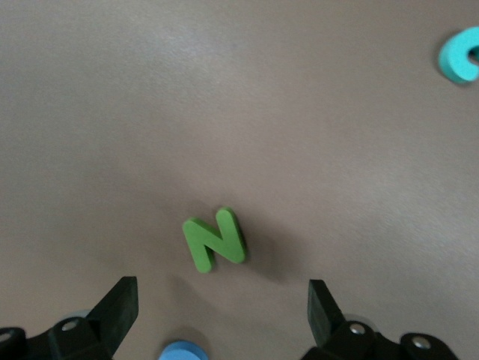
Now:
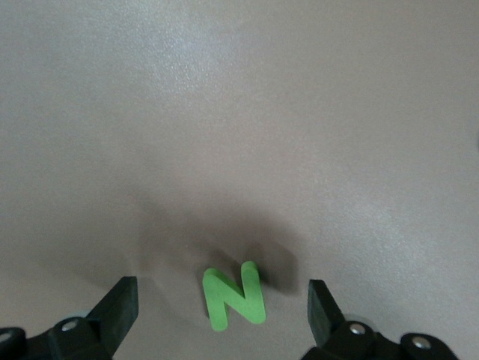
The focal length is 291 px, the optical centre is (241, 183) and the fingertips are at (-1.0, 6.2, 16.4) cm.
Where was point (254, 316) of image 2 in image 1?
[233, 255]
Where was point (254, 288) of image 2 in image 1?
[229, 228]
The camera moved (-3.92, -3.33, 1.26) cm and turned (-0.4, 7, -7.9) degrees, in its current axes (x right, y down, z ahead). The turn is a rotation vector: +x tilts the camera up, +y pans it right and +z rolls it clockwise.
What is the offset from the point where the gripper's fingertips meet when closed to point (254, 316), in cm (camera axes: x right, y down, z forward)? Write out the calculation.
In image 1: (233, 255)
Lens distortion: small
With the camera's turn undone = (233, 255) rotated by (0.4, -7, 7.9) degrees = (187, 250)
Parallax in x = 187 - 254 = -67 px
Pixels from centre = 187 - 241 = -54 px
Depth = (focal length * move right - pixels from centre * move ahead) / parallax = (291 * (-3.92) - (-54) * 1.26) / (-67) = (-1140.72 - (-68.04)) / (-67) = -1072.68 / (-67) = 16.0 cm
Right of the camera = (x - centre x) * depth / focal length = (254 - 241) * 16.0 / 291 = 0.7 cm
Down from the camera = (y - centre y) * depth / focal length = (316 - 183) * 16.0 / 291 = 7.3 cm
From the fingertips = (right, down, depth) - fingertips = (0.7, 7.3, 16.0) - (-1.0, 6.2, 16.4) = (1.7, 1.1, -0.4) cm
If I closed now, would that point be between the fingertips? maybe
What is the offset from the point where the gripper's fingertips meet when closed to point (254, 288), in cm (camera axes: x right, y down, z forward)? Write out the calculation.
In image 1: (229, 228)
Lens distortion: small
With the camera's turn undone = (229, 228) rotated by (0.4, -7, 7.9) degrees = (187, 222)
Parallax in x = 187 - 254 = -67 px
Pixels from centre = 187 - 241 = -54 px
Depth = (focal length * move right - pixels from centre * move ahead) / parallax = (291 * (-3.92) - (-54) * 1.26) / (-67) = (-1140.72 - (-68.04)) / (-67) = -1072.68 / (-67) = 16.0 cm
Right of the camera = (x - centre x) * depth / focal length = (254 - 241) * 16.0 / 291 = 0.7 cm
Down from the camera = (y - centre y) * depth / focal length = (288 - 183) * 16.0 / 291 = 5.8 cm
From the fingertips = (right, down, depth) - fingertips = (0.7, 5.8, 16.0) - (-1.0, 6.2, 16.4) = (1.7, -0.4, -0.4) cm
If I closed now, would that point be between the fingertips? yes
